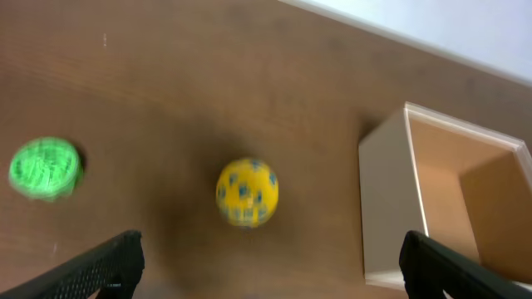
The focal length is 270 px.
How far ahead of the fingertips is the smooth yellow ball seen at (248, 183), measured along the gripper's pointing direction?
0.145 m
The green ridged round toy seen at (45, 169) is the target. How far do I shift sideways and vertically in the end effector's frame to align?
0.205 m left and 0.053 m down
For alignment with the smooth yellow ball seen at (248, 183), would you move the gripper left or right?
Left
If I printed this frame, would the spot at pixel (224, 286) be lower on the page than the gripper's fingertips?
Yes
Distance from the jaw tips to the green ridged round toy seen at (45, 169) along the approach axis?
0.142 m
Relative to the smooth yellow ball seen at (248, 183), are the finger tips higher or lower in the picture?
Lower
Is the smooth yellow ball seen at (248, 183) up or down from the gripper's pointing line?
Down
